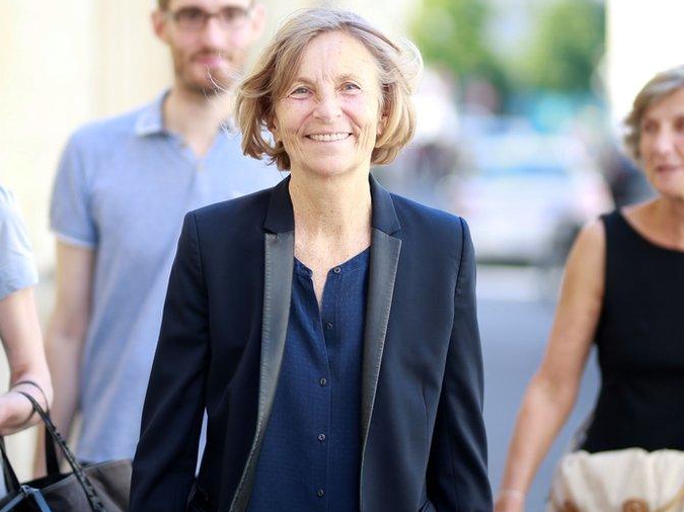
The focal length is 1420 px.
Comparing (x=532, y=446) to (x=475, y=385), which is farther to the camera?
(x=532, y=446)

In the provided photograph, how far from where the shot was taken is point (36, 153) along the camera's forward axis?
664 centimetres

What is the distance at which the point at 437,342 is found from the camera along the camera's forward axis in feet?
9.27

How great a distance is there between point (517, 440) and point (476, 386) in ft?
4.38

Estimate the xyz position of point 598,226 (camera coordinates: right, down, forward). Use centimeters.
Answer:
(76, -9, 422)

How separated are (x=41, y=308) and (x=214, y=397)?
4353 millimetres

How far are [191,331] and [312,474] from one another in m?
0.37

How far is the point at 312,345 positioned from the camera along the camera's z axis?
9.17 feet

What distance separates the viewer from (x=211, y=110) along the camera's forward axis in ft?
13.8

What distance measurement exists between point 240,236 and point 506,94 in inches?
2154

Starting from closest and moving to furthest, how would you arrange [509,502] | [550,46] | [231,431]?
[231,431] < [509,502] < [550,46]

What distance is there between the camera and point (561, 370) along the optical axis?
4.18 m

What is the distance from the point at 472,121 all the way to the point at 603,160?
2569 cm

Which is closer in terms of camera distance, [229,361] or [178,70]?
[229,361]

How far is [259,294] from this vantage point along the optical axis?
2805 millimetres

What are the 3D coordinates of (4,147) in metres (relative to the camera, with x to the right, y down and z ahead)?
(-1.46, -0.47, 6.12)

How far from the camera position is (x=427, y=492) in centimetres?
294

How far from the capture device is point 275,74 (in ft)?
9.51

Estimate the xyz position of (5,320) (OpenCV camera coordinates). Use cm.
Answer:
(-77, 15, 325)

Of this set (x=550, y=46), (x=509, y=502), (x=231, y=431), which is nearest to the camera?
(x=231, y=431)

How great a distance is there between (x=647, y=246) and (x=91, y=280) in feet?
5.32

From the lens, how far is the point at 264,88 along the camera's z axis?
9.73 feet

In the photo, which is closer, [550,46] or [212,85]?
[212,85]
